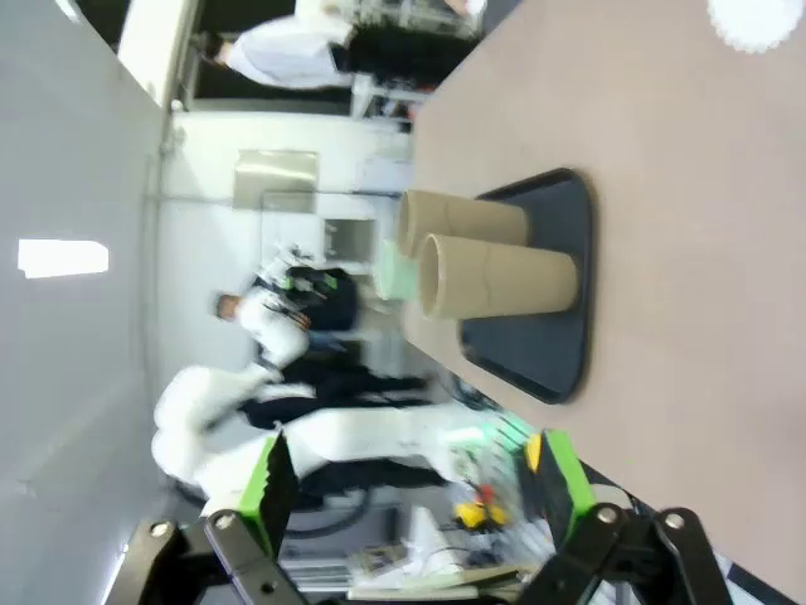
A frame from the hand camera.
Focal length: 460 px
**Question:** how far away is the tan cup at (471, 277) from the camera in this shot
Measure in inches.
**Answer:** 16.4 in

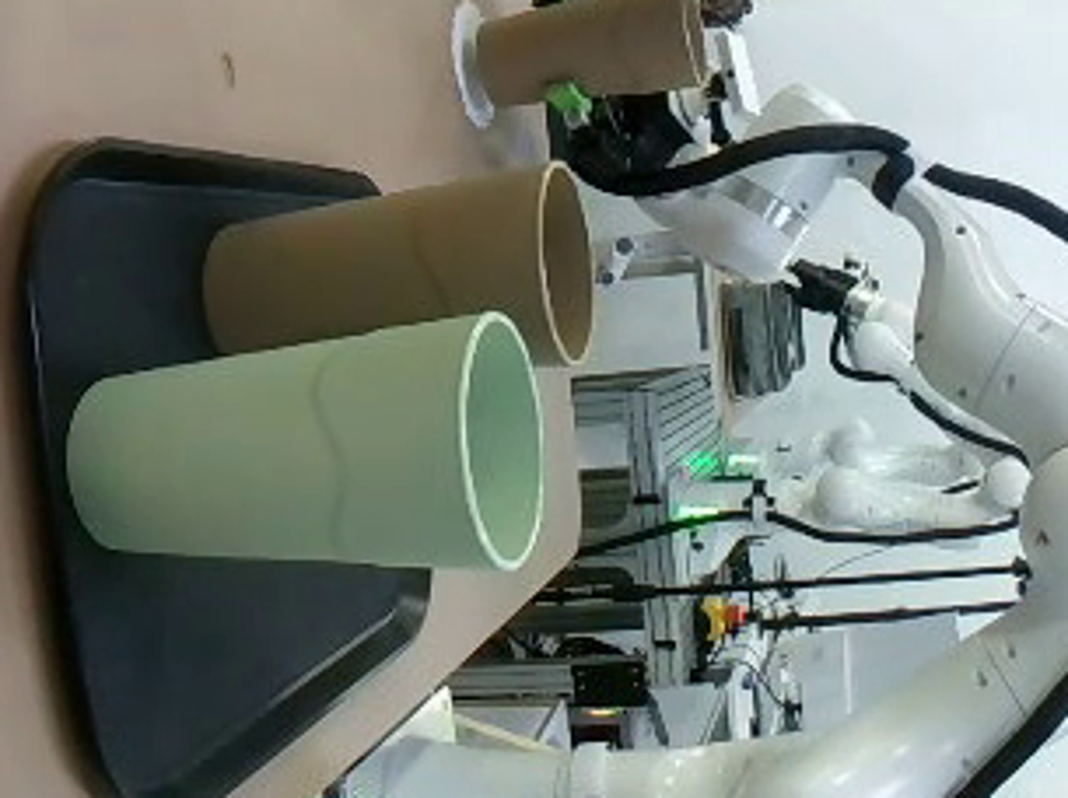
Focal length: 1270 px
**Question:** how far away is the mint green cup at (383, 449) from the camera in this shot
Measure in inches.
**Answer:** 15.2 in

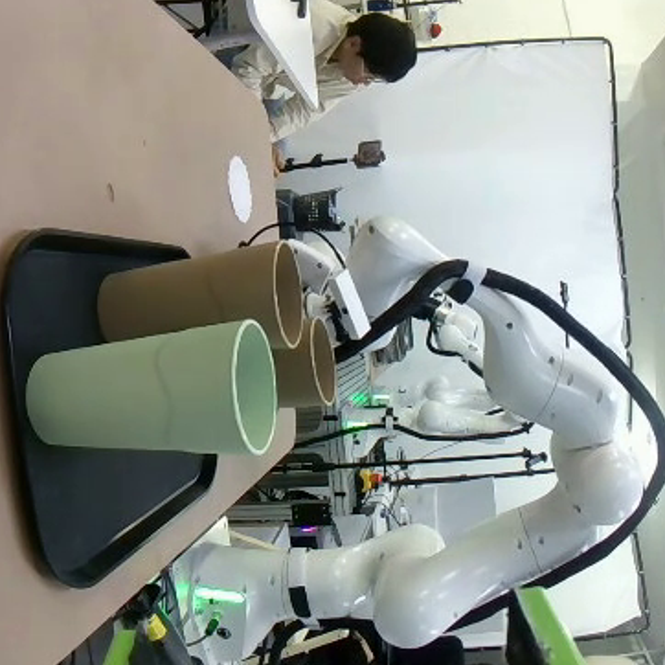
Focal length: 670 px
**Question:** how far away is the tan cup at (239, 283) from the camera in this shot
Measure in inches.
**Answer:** 19.5 in

